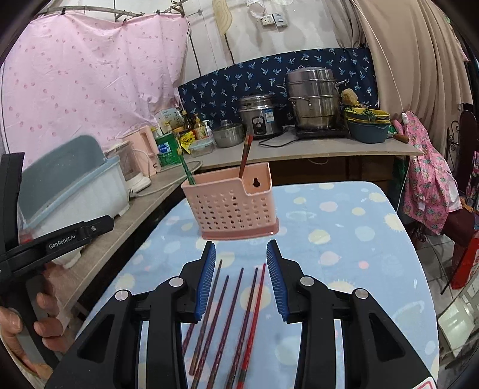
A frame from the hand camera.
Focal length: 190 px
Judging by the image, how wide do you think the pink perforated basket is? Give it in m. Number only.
0.180
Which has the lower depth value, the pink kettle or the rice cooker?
pink kettle
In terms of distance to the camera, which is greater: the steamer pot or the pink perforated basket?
steamer pot
